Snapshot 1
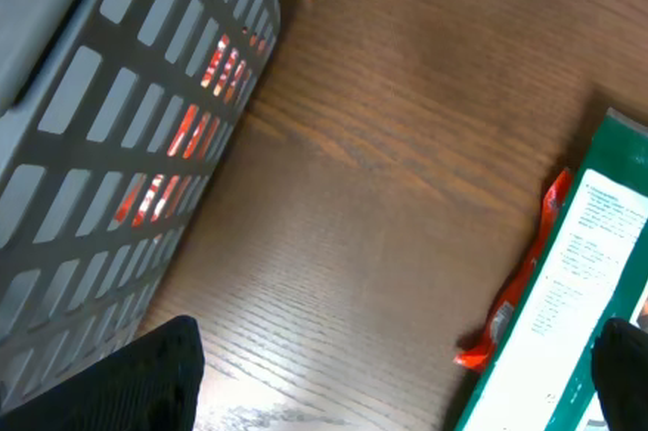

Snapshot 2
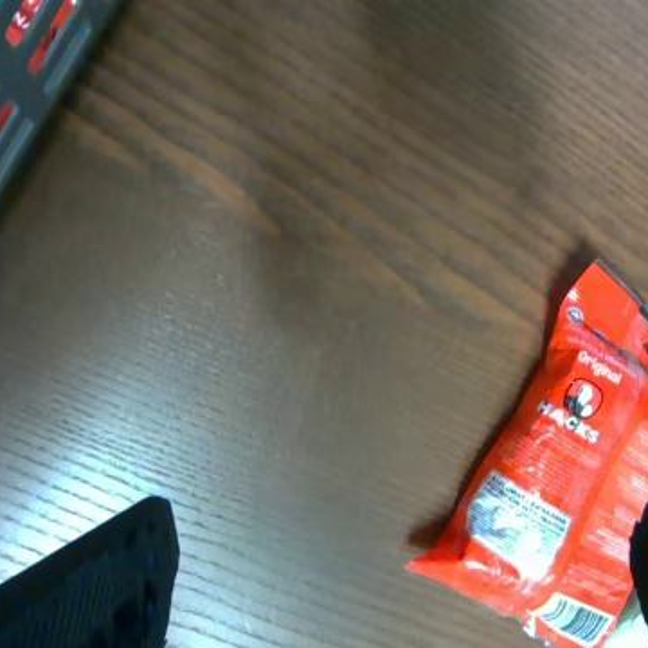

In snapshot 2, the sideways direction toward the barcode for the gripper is right.
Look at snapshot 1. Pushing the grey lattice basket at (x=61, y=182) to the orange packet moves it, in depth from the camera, farther
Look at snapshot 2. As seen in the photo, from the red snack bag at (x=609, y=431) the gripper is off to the left.
